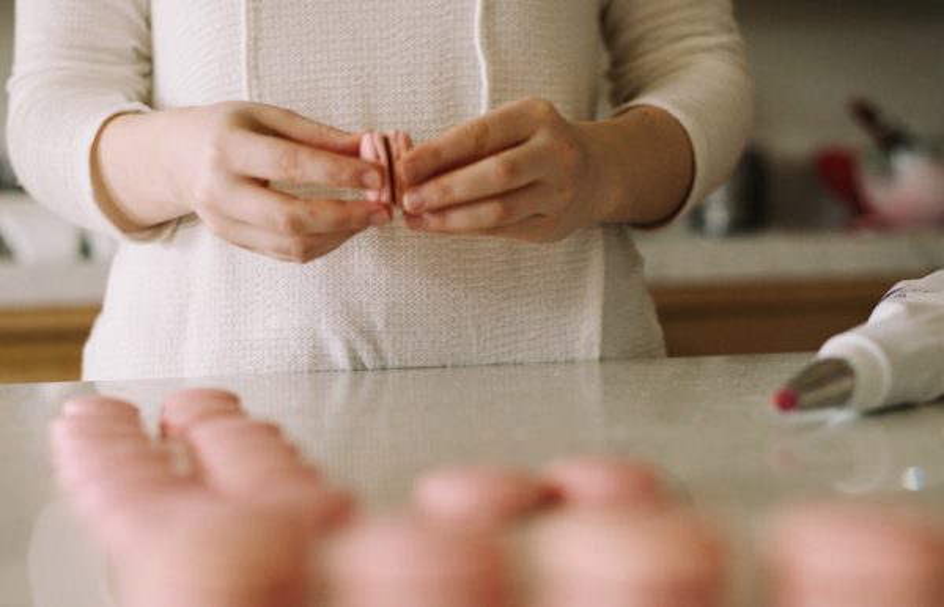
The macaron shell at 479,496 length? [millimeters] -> Roughly 44 mm at its longest.
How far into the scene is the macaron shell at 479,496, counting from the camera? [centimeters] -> 54.4 cm or so.
